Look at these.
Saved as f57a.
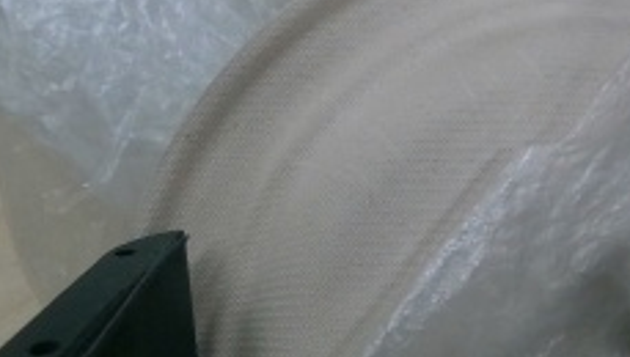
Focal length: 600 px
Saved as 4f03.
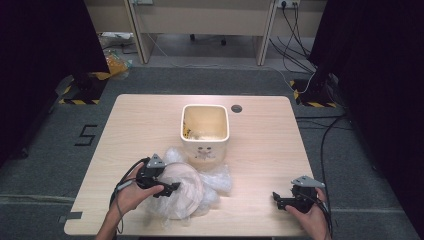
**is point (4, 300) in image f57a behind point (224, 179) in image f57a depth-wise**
yep

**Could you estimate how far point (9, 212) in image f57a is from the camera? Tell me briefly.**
Approximately 17 centimetres.

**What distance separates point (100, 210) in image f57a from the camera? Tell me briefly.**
16 centimetres from the camera.

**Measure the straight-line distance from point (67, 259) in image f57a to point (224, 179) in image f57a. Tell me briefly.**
Roughly 6 centimetres.

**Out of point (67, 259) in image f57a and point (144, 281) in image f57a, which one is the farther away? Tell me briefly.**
It would be point (67, 259) in image f57a.

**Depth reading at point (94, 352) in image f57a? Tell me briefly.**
Roughly 7 centimetres from the viewpoint.

